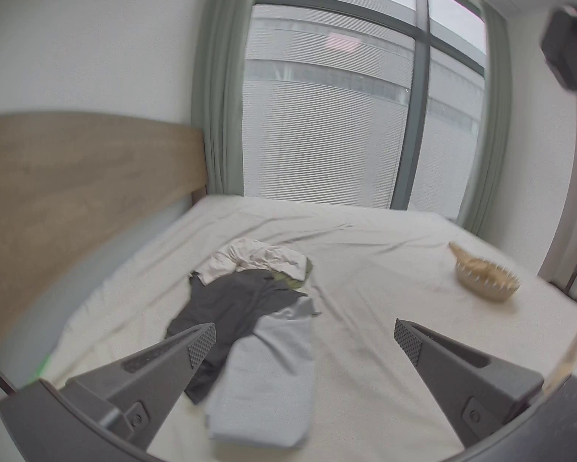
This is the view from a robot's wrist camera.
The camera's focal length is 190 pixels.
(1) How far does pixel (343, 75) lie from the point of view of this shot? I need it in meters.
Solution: 1.19 meters
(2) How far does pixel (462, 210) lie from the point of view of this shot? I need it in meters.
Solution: 1.46 meters
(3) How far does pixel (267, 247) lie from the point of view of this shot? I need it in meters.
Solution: 0.64 meters
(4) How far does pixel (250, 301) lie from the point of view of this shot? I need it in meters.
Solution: 0.42 meters
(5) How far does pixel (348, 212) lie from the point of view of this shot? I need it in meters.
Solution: 1.24 meters
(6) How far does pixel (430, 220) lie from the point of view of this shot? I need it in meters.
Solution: 1.25 meters
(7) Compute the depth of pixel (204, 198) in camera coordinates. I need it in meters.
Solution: 1.25 meters
